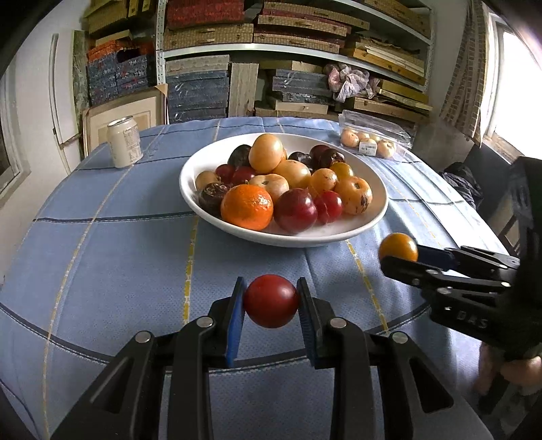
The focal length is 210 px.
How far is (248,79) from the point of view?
101.0 centimetres

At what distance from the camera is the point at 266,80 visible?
1.135m

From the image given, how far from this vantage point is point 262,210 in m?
0.166

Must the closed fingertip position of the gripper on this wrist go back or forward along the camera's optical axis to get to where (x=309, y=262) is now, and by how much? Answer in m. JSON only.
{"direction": "forward", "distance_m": 0.055}

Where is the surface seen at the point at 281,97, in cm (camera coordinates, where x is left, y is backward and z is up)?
(-5.6, -108.3, 81.1)

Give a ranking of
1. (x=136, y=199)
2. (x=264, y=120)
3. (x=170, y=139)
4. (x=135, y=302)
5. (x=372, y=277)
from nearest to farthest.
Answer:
1. (x=135, y=302)
2. (x=372, y=277)
3. (x=136, y=199)
4. (x=170, y=139)
5. (x=264, y=120)

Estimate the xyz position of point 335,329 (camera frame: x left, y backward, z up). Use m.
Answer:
(-0.024, -0.072, -0.039)

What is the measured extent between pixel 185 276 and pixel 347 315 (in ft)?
0.451

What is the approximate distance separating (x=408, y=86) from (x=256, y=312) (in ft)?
5.840

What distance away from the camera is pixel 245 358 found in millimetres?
122

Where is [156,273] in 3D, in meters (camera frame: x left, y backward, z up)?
(0.103, -0.163, -0.038)

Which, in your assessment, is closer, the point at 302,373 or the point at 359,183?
the point at 302,373

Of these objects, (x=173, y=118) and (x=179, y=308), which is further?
(x=173, y=118)

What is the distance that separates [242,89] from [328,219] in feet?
3.997

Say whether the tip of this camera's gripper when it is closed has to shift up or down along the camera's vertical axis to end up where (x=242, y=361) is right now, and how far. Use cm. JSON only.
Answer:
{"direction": "down", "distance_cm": 5.4}

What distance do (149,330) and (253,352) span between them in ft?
0.263

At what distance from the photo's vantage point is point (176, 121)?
1080mm

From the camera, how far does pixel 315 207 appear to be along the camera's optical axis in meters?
0.187

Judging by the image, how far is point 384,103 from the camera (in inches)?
41.32

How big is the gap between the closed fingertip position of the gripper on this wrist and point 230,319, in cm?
5.3

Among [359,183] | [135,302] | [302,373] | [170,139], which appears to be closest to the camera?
[302,373]

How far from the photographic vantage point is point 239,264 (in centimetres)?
17.8

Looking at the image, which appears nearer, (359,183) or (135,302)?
(135,302)

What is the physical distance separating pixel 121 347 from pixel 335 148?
0.375m

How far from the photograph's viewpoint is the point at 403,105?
1050mm

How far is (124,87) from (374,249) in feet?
5.140

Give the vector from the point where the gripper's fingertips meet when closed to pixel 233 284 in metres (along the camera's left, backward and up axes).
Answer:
(0.031, -0.033, -0.009)
